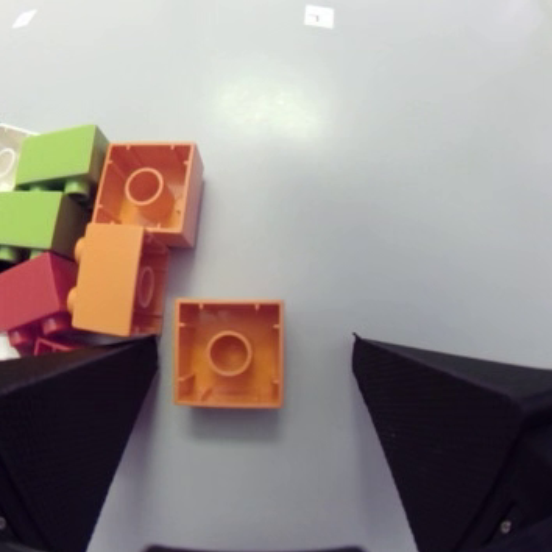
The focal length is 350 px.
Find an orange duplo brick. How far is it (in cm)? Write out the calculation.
Position in the image: (228, 329)
Edge pixels: (175, 353), (283, 353)
Size in pixels = 283 - 175 = 108 px
Real size ≈ 3.4 cm
Distance = focal length * real size / size in pixels = 350 * 3.4 / 108 = 11.0 cm
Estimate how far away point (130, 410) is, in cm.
8.8
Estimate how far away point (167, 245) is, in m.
0.119
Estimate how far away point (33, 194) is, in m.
0.100
